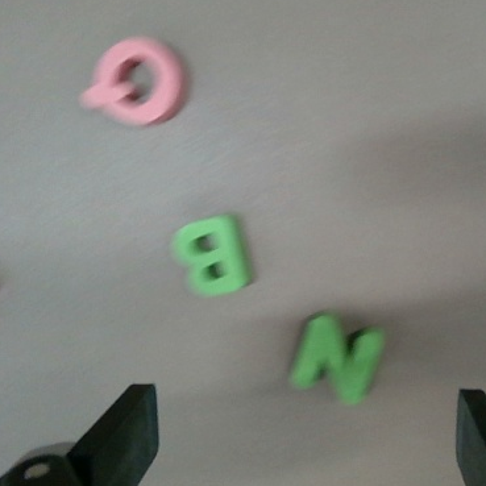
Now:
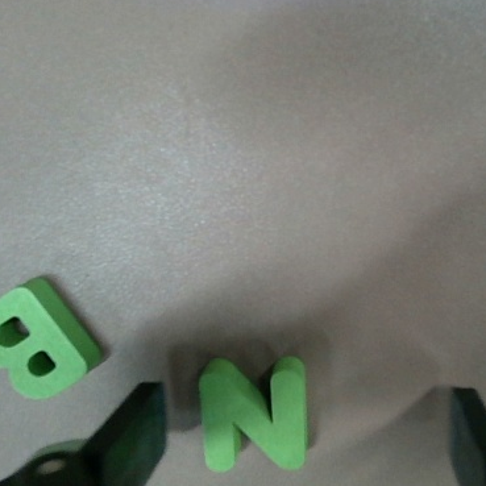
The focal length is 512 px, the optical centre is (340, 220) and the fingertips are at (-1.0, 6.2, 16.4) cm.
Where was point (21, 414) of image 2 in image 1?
[178, 301]
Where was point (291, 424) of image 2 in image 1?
[361, 373]
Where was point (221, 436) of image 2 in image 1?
[308, 365]
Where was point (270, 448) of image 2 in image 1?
[339, 384]
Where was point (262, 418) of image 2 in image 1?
[340, 362]
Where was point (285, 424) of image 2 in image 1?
[356, 371]
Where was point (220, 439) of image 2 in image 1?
[306, 367]
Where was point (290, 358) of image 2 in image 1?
[377, 328]
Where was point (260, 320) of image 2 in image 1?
[364, 298]
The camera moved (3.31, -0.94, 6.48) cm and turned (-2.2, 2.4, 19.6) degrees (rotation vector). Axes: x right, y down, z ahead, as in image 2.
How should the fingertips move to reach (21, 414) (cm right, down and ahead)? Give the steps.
In image 1: (178, 301)
Lens distortion: small
With the camera's turn undone = (178, 301) rotated by (2.2, -2.4, -19.6) degrees = (189, 336)
Shift in x = 189 - 21 = 168 px
Pixels from centre = 189 - 340 = -151 px
Depth = (focal length * move right - pixels from centre * move ahead) / shift = (512 * 3.31 - (-151) * 6.48) / 168 = (1694.72 - (-978.48)) / 168 = 2673.2 / 168 = 15.9 cm
Right of the camera = (x - centre x) * depth / focal length = (21 - 340) * 15.9 / 512 = -9.9 cm
Down from the camera = (y - centre y) * depth / focal length = (414 - 220) * 15.9 / 512 = 6.0 cm
From the fingertips = (right, down, depth) - fingertips = (-9.9, 6.0, 15.9) - (-1.0, 6.2, 16.4) = (-8.9, -0.2, -0.5) cm
If I closed now, would that point be between the fingertips? no
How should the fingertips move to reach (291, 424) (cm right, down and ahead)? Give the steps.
In image 1: (361, 373)
Lens distortion: small
With the camera's turn undone = (361, 373) rotated by (2.2, -2.4, -19.6) degrees = (386, 340)
Shift in x = 386 - 291 = 95 px
Pixels from centre = 386 - 340 = 46 px
Depth = (focal length * move right - pixels from centre * move ahead) / shift = (512 * 3.31 - 46 * 6.48) / 95 = (1694.72 - 298.08) / 95 = 1396.64 / 95 = 14.7 cm
Right of the camera = (x - centre x) * depth / focal length = (291 - 340) * 14.7 / 512 = -1.4 cm
Down from the camera = (y - centre y) * depth / focal length = (424 - 220) * 14.7 / 512 = 5.9 cm
From the fingertips = (right, down, depth) - fingertips = (-1.4, 5.9, 14.7) - (-1.0, 6.2, 16.4) = (-0.4, -0.3, -1.7) cm
If I closed now, would that point be between the fingertips? yes
